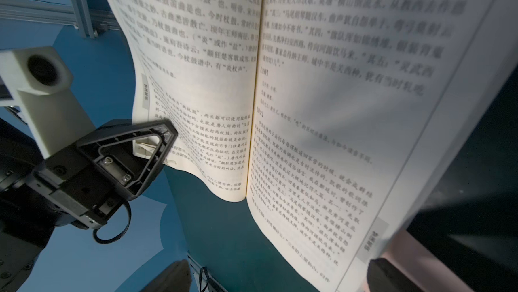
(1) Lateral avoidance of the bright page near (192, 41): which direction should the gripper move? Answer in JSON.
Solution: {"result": "right"}
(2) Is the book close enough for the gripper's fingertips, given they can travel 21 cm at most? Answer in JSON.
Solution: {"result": true}
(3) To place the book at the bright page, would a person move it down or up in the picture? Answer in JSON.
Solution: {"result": "up"}
